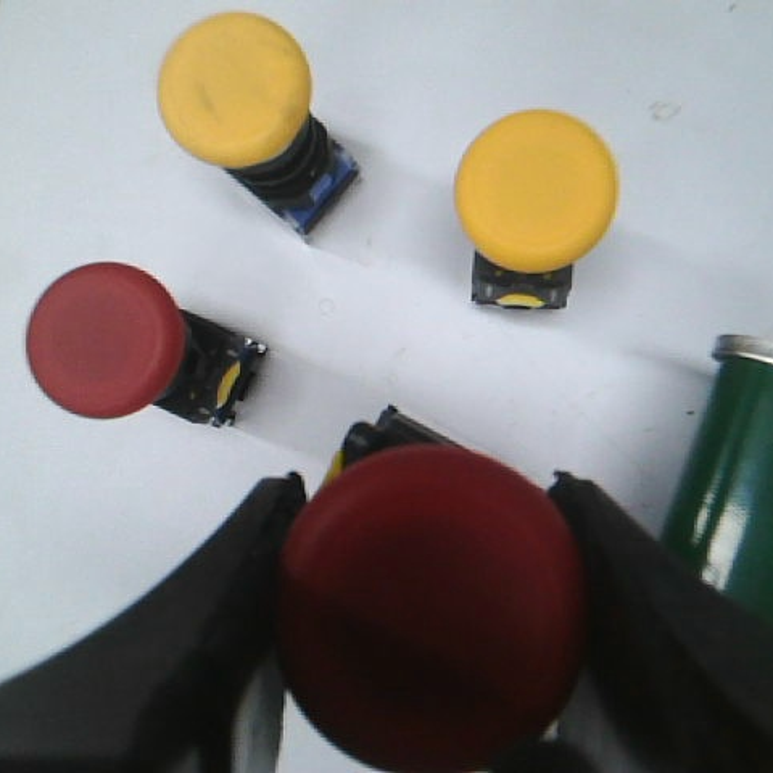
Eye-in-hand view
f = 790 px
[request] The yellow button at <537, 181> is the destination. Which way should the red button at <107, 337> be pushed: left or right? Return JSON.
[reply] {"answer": "right"}
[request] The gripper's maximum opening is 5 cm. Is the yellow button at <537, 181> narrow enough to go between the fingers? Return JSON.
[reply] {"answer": true}
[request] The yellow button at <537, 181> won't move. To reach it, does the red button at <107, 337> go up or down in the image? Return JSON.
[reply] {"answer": "up"}
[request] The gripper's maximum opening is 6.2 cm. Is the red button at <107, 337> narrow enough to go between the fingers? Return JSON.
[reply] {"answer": true}
